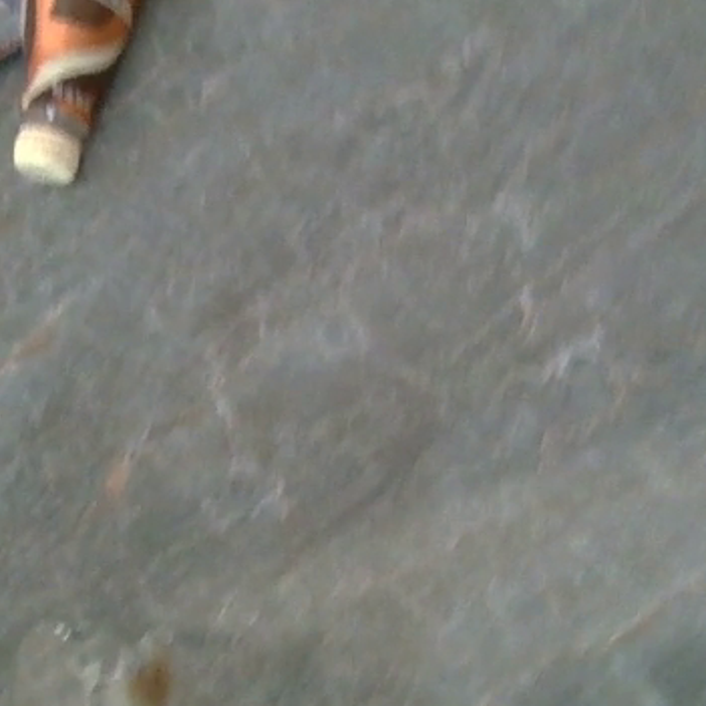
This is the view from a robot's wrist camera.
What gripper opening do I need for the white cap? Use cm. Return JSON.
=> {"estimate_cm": 3.3}
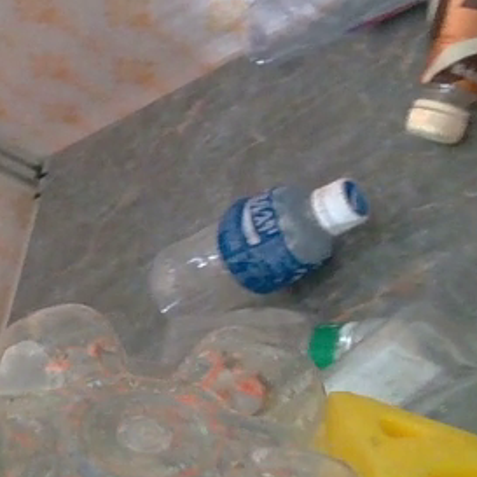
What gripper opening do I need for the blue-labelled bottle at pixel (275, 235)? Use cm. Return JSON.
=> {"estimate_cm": 6.2}
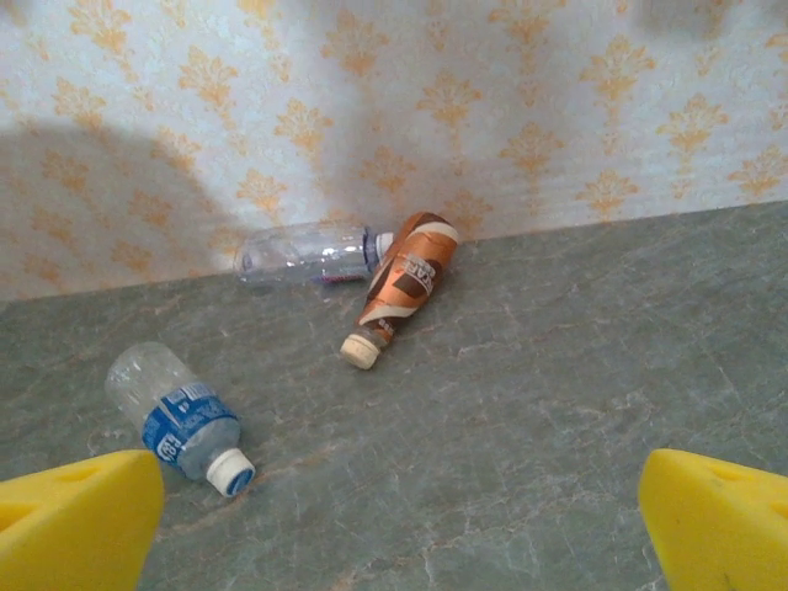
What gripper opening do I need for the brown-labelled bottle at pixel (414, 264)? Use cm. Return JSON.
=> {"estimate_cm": 5.2}
